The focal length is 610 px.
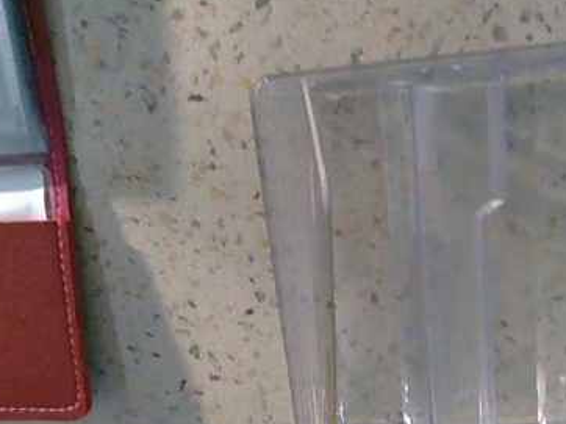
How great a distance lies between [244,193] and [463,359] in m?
0.07

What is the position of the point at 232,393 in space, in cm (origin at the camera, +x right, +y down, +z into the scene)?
(-1.5, 5.4, 18.1)

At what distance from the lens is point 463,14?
0.15m

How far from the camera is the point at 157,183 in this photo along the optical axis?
0.556 feet

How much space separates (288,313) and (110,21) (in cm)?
8.9

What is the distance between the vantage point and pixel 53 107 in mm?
167

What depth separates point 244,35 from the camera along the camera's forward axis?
0.518 feet

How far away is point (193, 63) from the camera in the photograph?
161 mm

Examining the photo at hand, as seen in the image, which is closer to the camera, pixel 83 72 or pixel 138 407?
pixel 83 72

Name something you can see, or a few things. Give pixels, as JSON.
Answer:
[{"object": "clear tray", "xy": [529, 280]}, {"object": "thin credit card", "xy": [330, 388]}]

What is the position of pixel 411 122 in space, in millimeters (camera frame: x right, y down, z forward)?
(33, -22, 156)

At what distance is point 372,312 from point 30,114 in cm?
10.2

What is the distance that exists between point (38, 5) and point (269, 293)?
0.308ft

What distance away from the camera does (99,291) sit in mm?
179

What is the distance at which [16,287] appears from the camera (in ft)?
0.57

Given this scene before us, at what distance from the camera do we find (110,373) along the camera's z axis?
184mm
